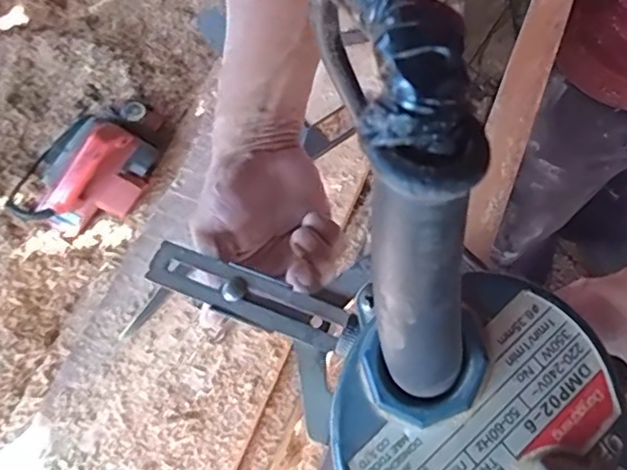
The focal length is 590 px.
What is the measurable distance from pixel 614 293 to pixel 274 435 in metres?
0.54

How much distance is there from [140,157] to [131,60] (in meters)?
0.27

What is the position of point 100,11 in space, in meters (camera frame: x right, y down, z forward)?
(-0.466, -0.516, 1.415)

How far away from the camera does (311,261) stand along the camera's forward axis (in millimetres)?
382

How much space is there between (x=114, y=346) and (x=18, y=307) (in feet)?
1.44

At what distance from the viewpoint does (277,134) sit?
0.41 m

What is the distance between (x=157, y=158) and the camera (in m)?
1.18

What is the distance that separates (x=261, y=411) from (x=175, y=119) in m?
0.70

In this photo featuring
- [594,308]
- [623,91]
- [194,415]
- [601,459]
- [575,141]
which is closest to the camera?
[601,459]

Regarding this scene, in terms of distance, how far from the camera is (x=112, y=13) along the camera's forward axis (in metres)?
1.41

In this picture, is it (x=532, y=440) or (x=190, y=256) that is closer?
(x=532, y=440)

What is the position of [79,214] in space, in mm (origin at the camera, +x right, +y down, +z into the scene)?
(-394, -44, 1144)

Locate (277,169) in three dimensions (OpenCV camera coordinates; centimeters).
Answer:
(-2.1, -4.6, 40.5)

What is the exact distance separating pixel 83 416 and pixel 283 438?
0.23m

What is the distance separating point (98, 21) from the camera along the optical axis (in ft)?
4.56

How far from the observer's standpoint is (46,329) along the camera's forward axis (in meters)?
1.16

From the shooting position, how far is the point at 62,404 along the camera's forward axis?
2.555 ft

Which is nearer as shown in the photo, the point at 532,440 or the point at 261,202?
the point at 532,440

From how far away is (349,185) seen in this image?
2.566 ft

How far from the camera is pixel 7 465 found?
44.46 inches

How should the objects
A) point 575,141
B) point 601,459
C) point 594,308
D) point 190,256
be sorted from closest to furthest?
1. point 601,459
2. point 594,308
3. point 190,256
4. point 575,141

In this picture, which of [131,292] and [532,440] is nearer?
[532,440]

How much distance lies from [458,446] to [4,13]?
1.59 metres
